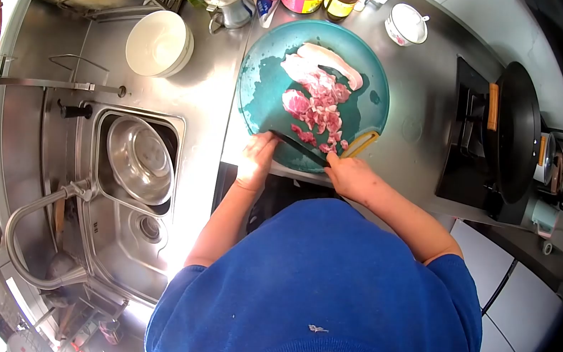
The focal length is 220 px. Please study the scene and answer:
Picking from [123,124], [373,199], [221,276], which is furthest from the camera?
[123,124]

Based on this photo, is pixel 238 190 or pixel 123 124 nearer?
pixel 238 190

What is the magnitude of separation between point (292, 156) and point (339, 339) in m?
0.394

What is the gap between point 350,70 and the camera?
0.427 m

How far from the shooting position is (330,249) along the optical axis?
255 mm

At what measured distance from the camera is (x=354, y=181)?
369mm

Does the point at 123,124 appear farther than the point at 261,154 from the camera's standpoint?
Yes

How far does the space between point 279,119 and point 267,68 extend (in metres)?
0.120

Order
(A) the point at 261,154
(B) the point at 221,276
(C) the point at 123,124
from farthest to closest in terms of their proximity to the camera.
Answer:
1. (C) the point at 123,124
2. (A) the point at 261,154
3. (B) the point at 221,276

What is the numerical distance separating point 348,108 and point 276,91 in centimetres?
16.7

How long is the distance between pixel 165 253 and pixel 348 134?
839 millimetres

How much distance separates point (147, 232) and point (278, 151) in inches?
29.00

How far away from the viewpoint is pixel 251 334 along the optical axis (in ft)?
0.556

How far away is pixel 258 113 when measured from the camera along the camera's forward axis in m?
0.469

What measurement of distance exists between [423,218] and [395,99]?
0.320 m

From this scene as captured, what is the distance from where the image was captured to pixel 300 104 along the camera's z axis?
0.436 metres

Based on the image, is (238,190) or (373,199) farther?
(238,190)

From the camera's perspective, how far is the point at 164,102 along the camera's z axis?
465mm

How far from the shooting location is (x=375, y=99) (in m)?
0.464

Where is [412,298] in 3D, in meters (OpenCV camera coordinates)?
(0.152, 0.140, 0.188)

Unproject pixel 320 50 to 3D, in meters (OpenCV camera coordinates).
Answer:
(0.089, -0.262, 0.407)

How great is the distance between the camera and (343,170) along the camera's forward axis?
38.1 centimetres

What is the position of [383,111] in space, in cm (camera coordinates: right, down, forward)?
(25.2, -14.9, 47.4)
